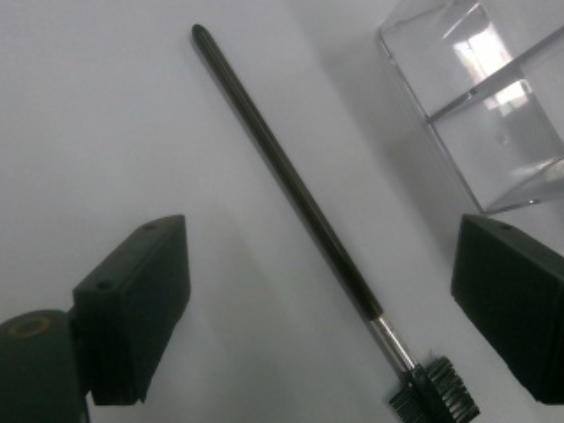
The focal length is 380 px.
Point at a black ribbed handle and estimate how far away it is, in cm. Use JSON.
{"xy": [358, 288], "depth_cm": 12.6}
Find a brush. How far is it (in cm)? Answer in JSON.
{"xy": [434, 400], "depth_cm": 12.2}
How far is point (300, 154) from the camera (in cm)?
13.3
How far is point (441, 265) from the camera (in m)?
0.14
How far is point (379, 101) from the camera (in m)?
0.14
